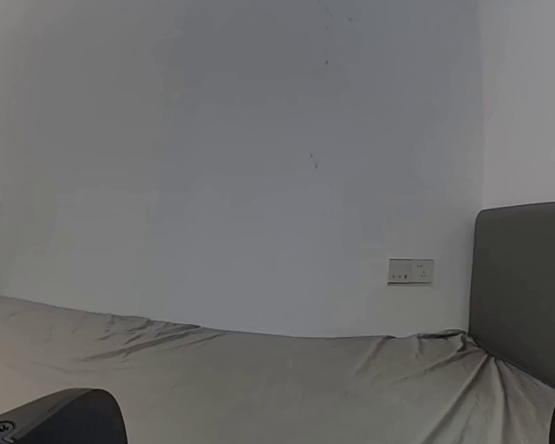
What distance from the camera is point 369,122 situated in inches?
54.03

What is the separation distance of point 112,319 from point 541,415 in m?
1.390

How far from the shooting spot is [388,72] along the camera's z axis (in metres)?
1.372

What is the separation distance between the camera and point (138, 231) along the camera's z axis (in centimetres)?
139.4

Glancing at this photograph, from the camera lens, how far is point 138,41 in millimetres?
1410

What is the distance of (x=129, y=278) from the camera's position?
4.565 feet

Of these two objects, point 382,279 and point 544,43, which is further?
point 382,279

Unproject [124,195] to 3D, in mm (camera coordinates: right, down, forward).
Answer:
(-593, -97, 1398)

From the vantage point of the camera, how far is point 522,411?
2.176 ft

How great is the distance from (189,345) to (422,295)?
0.863 m

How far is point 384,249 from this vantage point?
1361 mm

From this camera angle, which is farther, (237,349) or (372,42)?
(372,42)

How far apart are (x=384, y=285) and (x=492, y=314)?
0.412 m

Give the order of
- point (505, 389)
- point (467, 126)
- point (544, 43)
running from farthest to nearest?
point (467, 126)
point (544, 43)
point (505, 389)

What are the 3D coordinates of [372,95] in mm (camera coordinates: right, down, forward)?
(360, -491, 1373)

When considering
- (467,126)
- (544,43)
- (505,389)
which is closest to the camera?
(505,389)

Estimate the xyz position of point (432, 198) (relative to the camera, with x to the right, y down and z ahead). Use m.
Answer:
(0.591, -0.088, 1.356)

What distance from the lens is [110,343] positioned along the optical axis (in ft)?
3.555

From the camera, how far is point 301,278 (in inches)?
53.93

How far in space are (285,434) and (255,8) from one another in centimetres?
148.2

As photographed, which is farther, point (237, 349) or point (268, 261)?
point (268, 261)

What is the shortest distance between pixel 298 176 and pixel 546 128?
87.2cm

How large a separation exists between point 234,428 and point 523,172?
113.1cm
